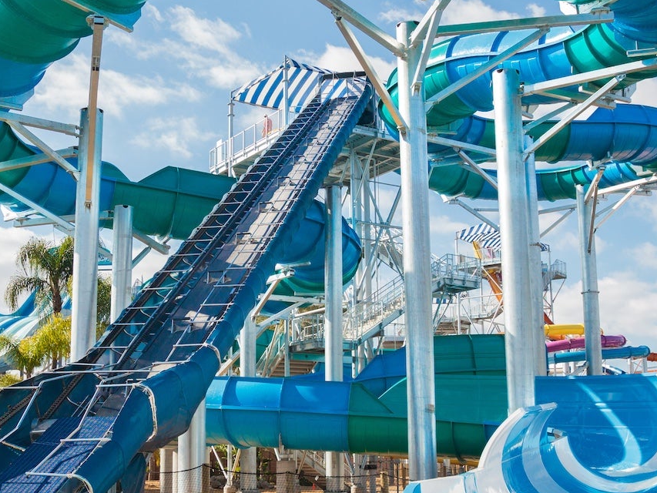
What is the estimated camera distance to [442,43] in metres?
17.8

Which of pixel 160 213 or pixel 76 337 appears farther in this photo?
pixel 160 213

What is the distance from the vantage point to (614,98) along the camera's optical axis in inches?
723

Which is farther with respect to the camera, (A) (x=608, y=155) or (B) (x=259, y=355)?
(B) (x=259, y=355)

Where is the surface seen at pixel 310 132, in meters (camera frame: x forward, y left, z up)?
(19.91, 0.36, 2.29)

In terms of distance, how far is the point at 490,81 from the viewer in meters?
20.2

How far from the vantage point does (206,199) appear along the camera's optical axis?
22.4 metres

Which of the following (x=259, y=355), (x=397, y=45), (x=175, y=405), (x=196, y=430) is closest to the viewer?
(x=175, y=405)

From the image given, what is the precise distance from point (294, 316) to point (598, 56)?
47.9ft

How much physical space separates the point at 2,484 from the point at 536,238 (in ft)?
40.1

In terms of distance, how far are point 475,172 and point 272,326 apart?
40.7 feet

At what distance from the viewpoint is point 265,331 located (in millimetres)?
35730

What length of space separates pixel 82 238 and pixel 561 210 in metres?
13.4

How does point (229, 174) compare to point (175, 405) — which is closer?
point (175, 405)

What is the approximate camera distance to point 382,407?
18.5 m

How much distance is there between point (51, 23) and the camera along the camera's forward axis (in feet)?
44.1

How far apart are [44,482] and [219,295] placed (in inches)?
177

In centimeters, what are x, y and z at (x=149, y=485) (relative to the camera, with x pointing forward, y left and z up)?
(2937, 532, -711)

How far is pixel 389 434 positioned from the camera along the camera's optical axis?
1843 centimetres

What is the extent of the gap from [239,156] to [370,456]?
12.1 metres

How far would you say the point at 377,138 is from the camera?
20.7 m

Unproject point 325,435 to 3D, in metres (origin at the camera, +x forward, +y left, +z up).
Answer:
(18.56, 0.06, -3.54)

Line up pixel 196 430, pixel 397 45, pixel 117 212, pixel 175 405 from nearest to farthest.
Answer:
pixel 175 405 < pixel 397 45 < pixel 196 430 < pixel 117 212
